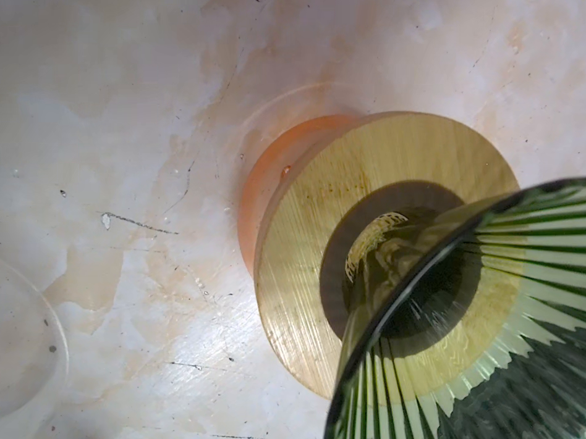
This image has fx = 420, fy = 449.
1. If you measured from the camera, would point <245, 341> or point <210, 107> be closer?
1. point <245, 341>
2. point <210, 107>
2
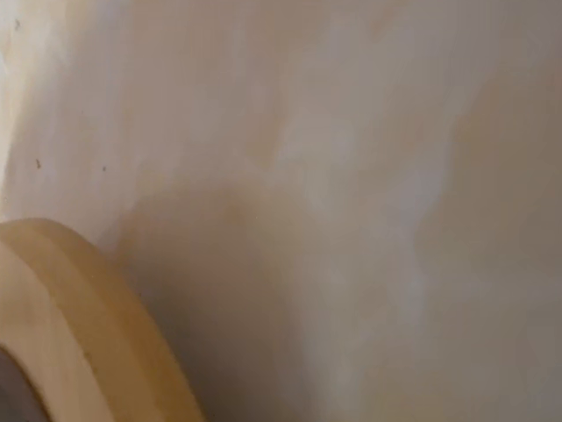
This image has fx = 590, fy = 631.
2. If you measured from the camera, would point <222, 290> or point <422, 300> be closer?
1. point <222, 290>
2. point <422, 300>
2
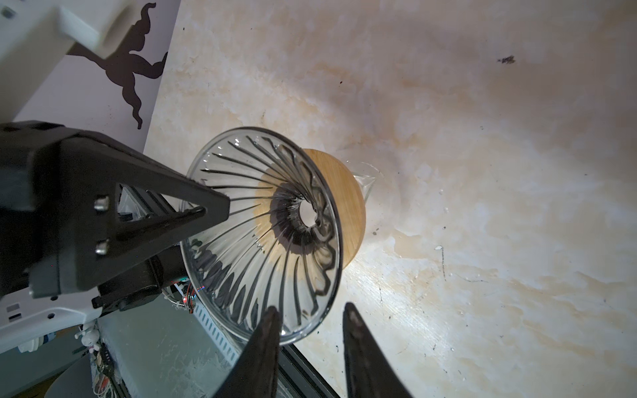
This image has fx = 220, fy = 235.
3. If you measured from the camera, would point <348, 88> or point <172, 97> be closer?
1. point <348, 88>
2. point <172, 97>
1
